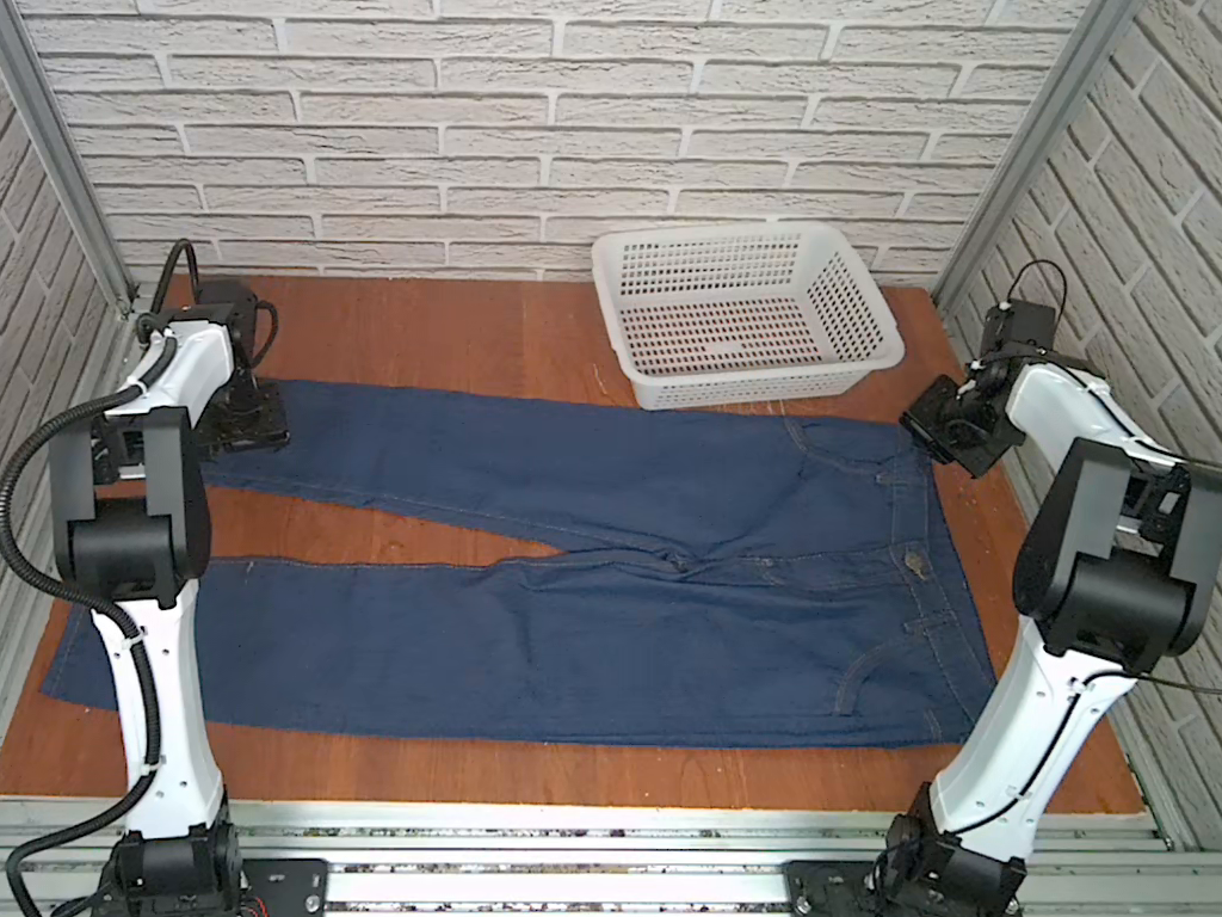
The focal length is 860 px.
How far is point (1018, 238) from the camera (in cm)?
113.9
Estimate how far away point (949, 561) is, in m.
0.968
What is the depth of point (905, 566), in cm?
95.7
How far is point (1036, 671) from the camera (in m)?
0.591
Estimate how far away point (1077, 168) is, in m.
1.025
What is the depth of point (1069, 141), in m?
1.040
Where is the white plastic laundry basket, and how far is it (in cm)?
(781, 312), 122.9 cm
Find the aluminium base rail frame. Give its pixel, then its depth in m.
(808, 886), 0.765 m
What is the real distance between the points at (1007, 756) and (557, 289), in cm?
80.4
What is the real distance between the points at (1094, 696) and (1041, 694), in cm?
3.1
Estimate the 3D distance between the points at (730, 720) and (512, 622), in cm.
23.9
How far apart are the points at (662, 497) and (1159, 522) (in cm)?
49.5
